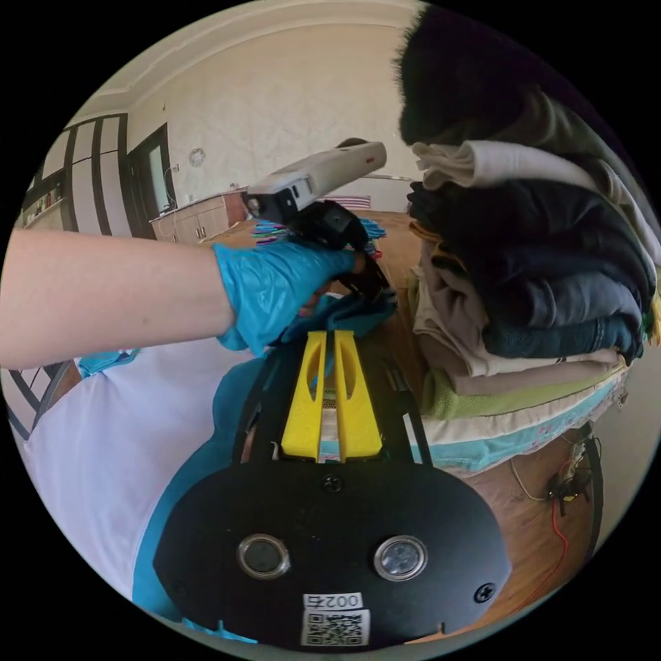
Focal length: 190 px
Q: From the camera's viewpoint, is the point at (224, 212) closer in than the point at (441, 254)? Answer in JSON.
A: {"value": false}
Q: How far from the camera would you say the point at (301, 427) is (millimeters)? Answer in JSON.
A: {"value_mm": 65}
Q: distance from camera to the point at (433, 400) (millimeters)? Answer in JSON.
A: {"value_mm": 209}
